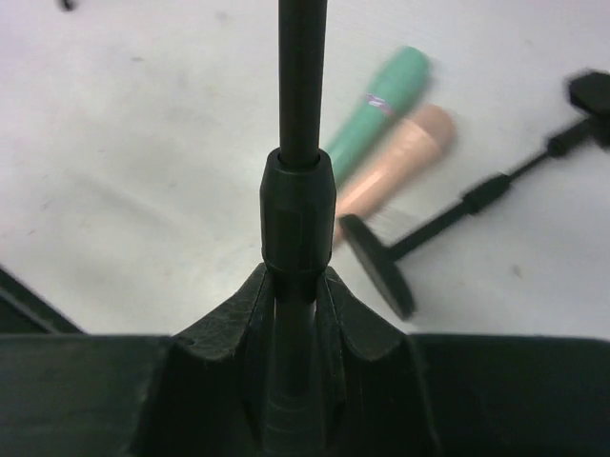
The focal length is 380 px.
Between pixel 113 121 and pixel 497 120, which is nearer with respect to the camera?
pixel 497 120

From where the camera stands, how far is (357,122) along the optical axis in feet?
1.250

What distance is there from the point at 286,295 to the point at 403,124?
293mm

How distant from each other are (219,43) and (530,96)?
0.362m

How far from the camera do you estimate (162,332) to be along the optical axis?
45.0cm

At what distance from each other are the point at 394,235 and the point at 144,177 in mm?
318

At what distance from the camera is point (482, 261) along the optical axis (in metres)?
0.370

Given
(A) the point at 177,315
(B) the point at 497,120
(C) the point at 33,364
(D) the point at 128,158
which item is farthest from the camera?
(D) the point at 128,158

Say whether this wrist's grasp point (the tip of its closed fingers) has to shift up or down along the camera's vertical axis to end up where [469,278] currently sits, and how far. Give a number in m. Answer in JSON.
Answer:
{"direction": "down", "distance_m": 0.032}

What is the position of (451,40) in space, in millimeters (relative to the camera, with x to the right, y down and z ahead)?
(159, -200, 399)

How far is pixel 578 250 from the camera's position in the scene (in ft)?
1.147

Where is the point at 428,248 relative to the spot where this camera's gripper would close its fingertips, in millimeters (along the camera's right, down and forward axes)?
(131, 4, 234)

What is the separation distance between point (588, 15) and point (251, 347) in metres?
0.469

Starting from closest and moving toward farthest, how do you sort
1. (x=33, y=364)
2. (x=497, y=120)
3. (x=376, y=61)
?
(x=33, y=364) < (x=497, y=120) < (x=376, y=61)

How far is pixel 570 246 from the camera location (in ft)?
1.153

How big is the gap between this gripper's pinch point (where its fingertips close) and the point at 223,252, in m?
0.304

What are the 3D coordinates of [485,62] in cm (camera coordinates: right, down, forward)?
(19.0, -17.2, 38.8)

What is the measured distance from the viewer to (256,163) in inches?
17.35

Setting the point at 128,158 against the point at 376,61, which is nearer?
the point at 376,61

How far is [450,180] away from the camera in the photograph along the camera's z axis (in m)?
0.385

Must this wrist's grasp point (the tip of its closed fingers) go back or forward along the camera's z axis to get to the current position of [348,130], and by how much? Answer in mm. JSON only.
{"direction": "forward", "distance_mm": 235}

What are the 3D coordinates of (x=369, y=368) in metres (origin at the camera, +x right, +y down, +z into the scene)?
(0.009, 0.019, 0.051)

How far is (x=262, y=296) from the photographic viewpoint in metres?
0.112

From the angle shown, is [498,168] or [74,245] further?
[74,245]

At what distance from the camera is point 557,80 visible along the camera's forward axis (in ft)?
1.210

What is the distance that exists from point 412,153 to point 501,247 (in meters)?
0.128

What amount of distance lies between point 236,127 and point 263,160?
5.6cm
